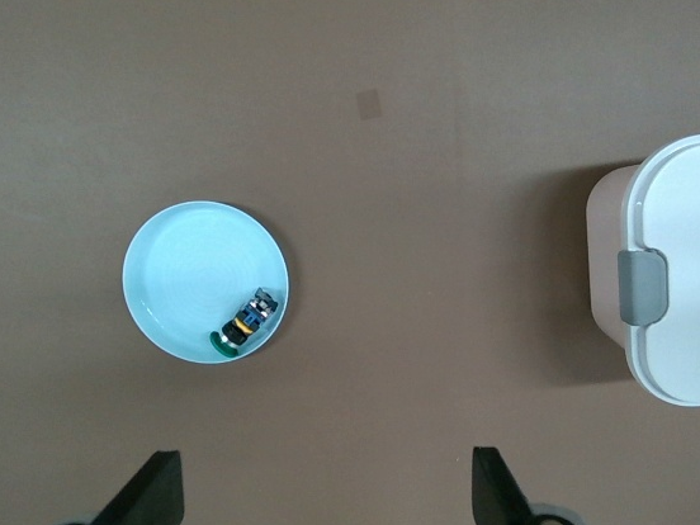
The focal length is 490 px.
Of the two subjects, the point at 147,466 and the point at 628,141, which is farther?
the point at 628,141

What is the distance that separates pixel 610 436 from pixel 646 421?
0.046 m

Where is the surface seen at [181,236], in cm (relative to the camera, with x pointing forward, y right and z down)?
(55.9, -18.9, -2.9)

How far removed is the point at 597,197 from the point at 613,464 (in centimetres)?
34.1

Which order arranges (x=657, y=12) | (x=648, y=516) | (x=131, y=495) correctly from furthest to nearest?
(x=648, y=516) → (x=657, y=12) → (x=131, y=495)

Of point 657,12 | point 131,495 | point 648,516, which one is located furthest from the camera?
point 648,516

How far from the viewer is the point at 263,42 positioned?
1.733 ft

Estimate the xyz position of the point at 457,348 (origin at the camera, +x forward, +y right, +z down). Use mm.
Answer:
(574, 126, 101)

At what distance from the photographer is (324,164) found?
1.791ft

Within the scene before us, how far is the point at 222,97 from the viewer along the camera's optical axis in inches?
21.16

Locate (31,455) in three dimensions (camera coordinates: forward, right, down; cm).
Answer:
(60.8, -39.4, 23.9)

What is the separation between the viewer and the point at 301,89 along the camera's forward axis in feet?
1.752

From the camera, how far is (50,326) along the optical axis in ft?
1.908

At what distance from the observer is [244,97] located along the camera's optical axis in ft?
1.761

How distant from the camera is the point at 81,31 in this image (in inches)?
20.93

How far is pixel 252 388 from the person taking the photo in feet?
1.928

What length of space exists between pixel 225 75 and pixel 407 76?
0.645ft

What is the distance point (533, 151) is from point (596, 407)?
0.317 meters

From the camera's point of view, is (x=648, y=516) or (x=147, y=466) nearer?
(x=147, y=466)

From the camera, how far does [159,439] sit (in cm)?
60.1

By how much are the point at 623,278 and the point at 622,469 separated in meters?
0.324

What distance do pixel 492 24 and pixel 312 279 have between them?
1.107ft

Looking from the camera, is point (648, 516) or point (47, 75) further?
point (648, 516)
